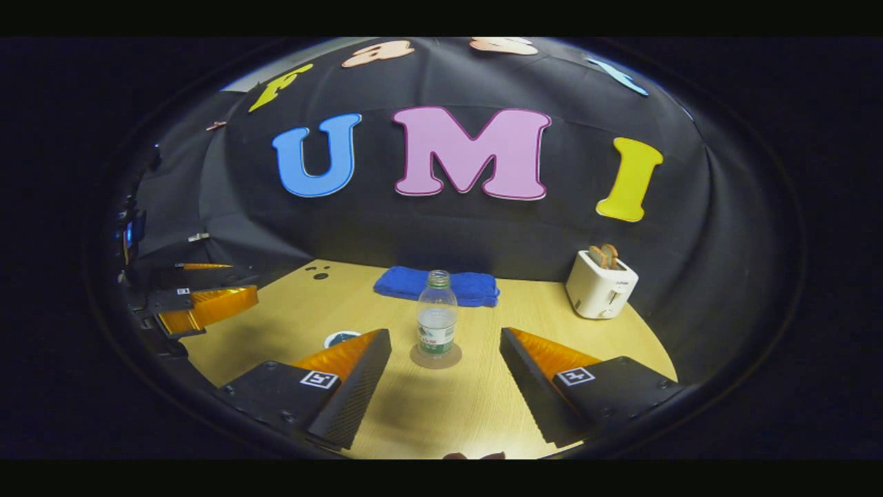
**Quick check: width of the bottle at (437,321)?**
5.9 centimeters.

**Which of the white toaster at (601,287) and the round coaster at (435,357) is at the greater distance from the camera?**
The white toaster.

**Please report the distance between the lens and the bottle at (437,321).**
31.5 centimeters.

